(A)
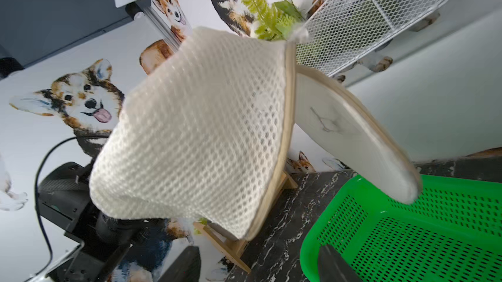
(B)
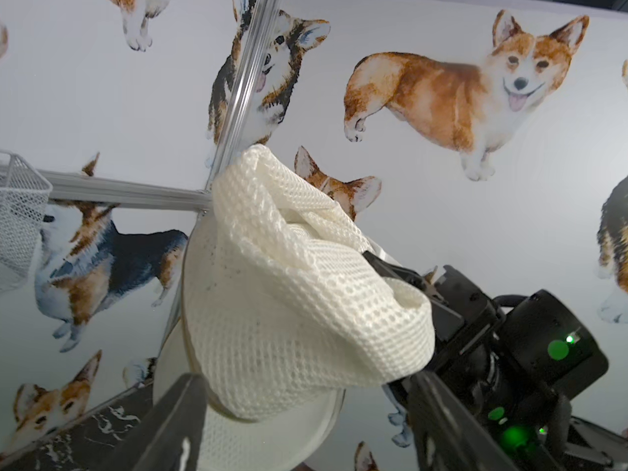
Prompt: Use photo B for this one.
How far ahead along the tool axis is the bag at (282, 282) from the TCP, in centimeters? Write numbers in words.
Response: five centimetres

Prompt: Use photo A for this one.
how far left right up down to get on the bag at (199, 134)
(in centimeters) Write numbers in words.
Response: left four centimetres and up four centimetres

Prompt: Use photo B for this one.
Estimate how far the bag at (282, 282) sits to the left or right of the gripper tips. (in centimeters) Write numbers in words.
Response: left one centimetre

